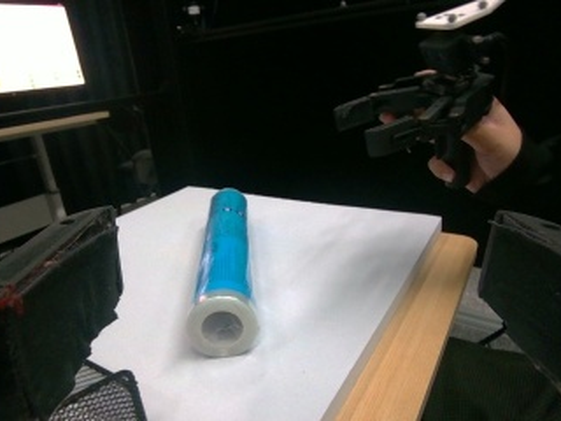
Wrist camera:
> what is distance of the spot at pixel <463, 86> to the camera
Roughly is fine.
338 millimeters
> Kindly provide the distance between the spot at pixel <123, 346> and the spot at pixel <463, 86>. Roughly is fine.
382 millimeters
> What distance is the spot at pixel <516, 151> from the camera at? Roughly is fine.
366 millimeters
> depth of the spot at pixel <255, 325>
Roughly is fine.
313 millimeters
> Estimate depth: the spot at pixel <141, 358>. Roughly is fine.
324 millimeters
> What's the length of the vector from the spot at pixel <235, 309> to the spot at pixel <516, 151>? Roughly is fine.
298 millimeters
> From where this photo was taken, how far away is the spot at pixel <123, 346>? Roughly is fine.
340 millimeters
> distance from the spot at pixel <318, 99> to the spot at pixel <255, 325>? Roughly is fine.
906 millimeters
